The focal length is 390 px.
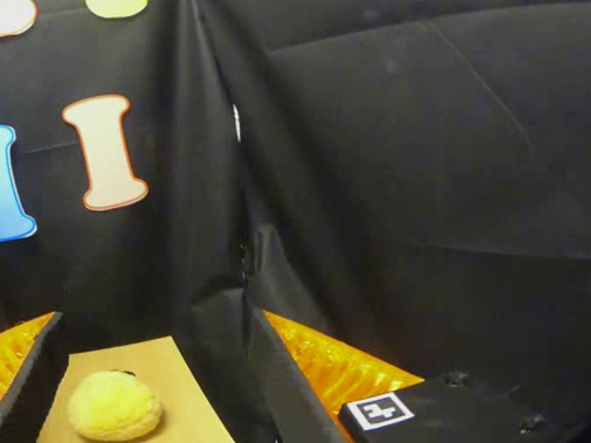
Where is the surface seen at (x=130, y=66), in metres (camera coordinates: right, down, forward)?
(-0.386, -0.434, 0.773)

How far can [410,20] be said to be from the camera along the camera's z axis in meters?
0.51

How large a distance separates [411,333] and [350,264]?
0.676ft

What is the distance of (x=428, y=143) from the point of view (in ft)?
1.84

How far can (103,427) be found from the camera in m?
0.46

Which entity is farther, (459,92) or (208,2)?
(208,2)

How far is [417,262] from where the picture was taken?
635mm

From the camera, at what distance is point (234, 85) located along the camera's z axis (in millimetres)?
826

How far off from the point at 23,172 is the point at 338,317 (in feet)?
2.61

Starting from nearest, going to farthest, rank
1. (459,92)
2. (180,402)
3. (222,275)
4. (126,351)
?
(459,92), (180,402), (126,351), (222,275)

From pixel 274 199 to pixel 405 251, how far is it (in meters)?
0.36

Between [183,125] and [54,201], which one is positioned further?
[183,125]

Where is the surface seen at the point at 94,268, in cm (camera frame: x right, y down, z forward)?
(-47.9, 14.6, 81.6)

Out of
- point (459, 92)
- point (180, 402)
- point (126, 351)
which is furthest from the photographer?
point (126, 351)

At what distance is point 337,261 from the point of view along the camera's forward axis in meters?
0.77

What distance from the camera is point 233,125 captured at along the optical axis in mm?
889

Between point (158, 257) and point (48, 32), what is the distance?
2.365 feet

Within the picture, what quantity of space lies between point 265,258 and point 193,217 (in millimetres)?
220

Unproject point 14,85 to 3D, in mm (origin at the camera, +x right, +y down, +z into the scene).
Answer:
(-608, -337, 601)

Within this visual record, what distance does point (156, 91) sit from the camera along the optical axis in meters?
0.84

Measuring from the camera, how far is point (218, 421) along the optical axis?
0.58 m

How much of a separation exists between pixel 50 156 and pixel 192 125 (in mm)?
369

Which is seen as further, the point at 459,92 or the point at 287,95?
the point at 287,95
